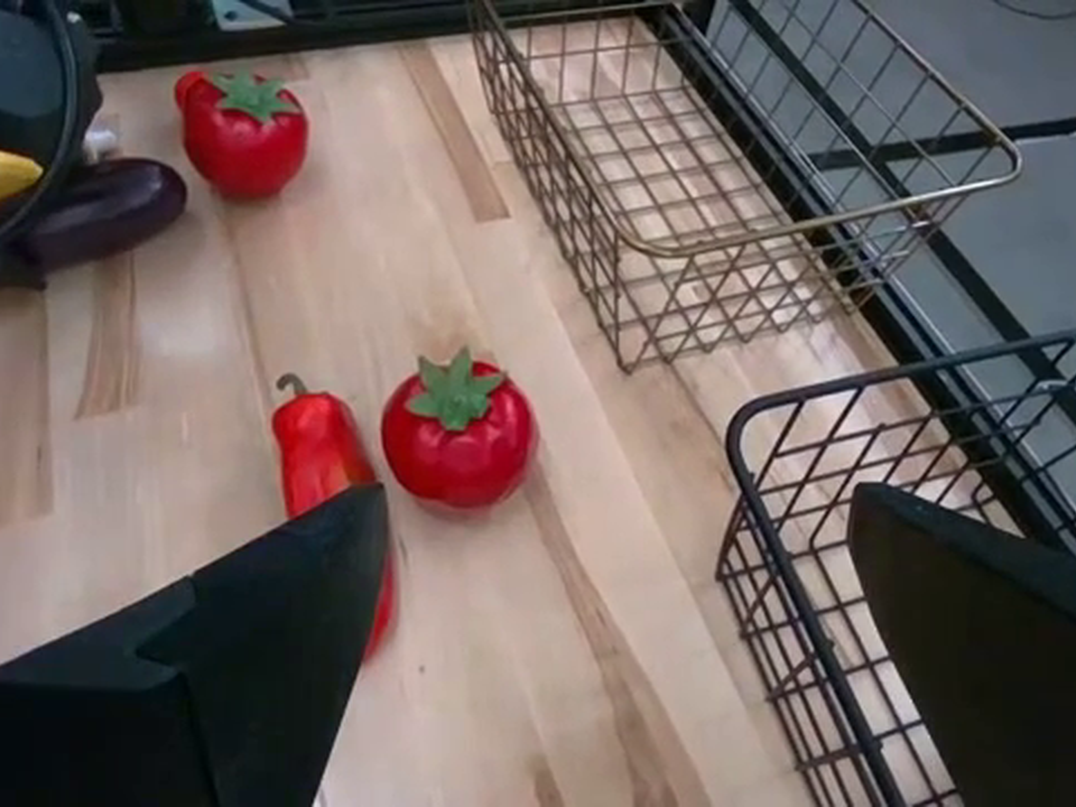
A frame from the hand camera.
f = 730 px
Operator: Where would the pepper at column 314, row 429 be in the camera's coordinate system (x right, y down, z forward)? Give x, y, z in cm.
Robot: (-11.3, 1.4, 32.8)
